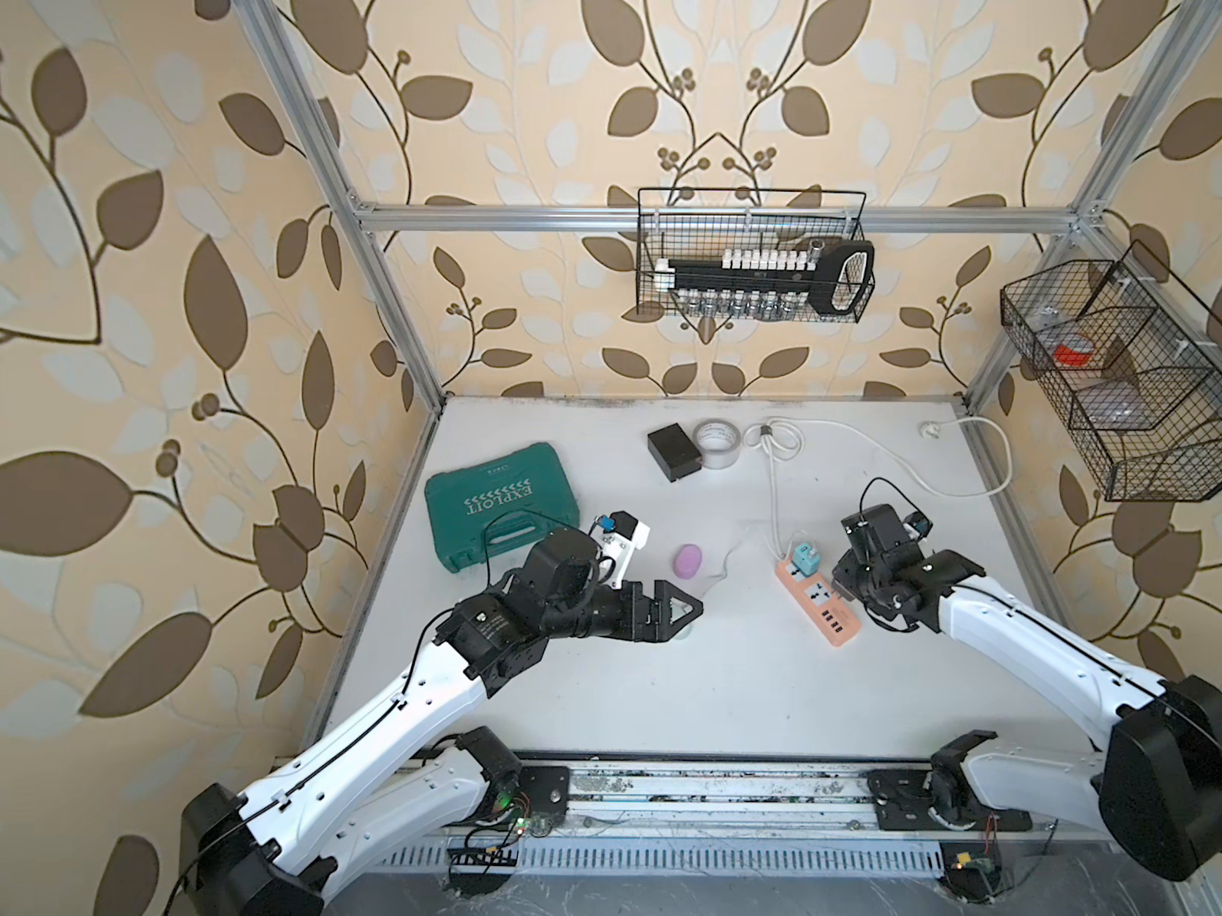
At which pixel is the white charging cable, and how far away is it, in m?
(753, 540), 0.998 m
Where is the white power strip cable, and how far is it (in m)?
(928, 430), 1.145 m
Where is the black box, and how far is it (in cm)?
(679, 456), 107.9 cm
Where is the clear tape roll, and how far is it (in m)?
(719, 441), 1.148 m
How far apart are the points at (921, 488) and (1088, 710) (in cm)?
63.8
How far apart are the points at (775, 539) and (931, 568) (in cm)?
40.0
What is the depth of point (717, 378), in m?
1.22
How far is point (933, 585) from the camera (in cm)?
58.7
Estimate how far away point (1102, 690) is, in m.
0.45
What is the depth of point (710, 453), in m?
1.09
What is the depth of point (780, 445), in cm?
111.2
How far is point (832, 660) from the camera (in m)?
0.89
